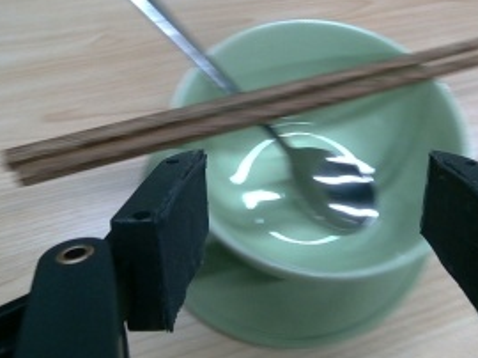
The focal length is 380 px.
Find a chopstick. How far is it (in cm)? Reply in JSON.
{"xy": [46, 160], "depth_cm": 13.1}
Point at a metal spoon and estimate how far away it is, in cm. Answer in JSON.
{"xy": [337, 188], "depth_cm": 18.0}
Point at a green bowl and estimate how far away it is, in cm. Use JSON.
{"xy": [287, 266], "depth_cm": 12.6}
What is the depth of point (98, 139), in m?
0.136
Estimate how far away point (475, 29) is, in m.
0.298
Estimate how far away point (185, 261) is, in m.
0.080
